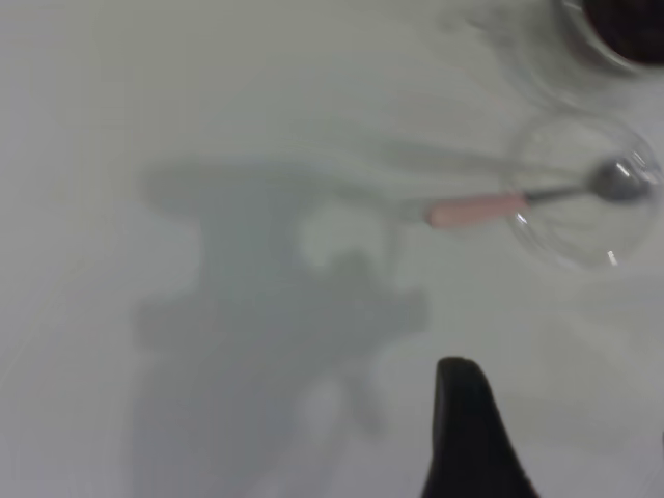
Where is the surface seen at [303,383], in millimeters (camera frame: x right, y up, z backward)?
(-20, -70, -349)

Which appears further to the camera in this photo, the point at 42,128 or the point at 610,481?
the point at 610,481

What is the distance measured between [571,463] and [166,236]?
0.261 meters

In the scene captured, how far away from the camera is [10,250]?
332 millimetres

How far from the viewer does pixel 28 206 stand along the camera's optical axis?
33.3 cm

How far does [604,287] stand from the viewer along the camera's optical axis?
0.366 meters

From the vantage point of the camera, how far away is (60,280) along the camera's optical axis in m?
0.335

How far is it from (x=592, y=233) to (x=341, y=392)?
0.552 ft

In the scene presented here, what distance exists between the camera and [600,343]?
36.7cm

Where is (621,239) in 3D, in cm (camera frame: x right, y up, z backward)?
(16.1, 1.0, -36.6)

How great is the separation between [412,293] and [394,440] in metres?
0.083

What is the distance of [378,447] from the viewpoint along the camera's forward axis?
1.163ft

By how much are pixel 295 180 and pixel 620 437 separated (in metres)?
0.238

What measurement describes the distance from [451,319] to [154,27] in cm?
22.5

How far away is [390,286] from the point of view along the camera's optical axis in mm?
354

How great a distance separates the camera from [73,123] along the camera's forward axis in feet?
1.096

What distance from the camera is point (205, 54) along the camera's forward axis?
0.340m

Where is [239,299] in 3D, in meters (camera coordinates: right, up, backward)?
(-0.054, -0.023, -0.345)
